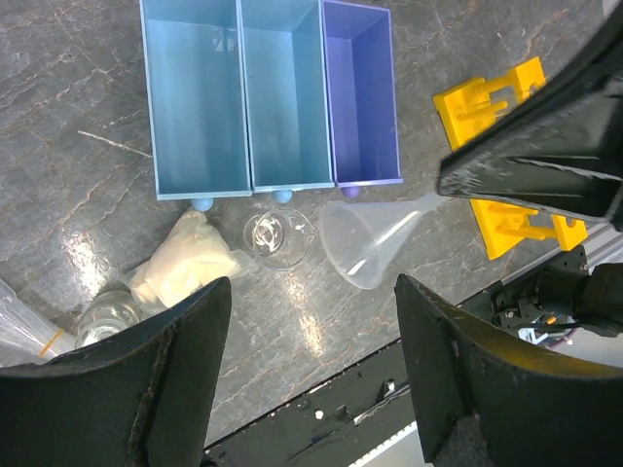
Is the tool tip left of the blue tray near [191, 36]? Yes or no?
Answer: No
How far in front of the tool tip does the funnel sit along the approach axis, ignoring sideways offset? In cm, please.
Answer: 6.3 cm
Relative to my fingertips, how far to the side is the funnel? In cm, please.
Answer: 2.8 cm to the right
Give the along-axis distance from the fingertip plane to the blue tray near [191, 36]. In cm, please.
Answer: 29.5 cm
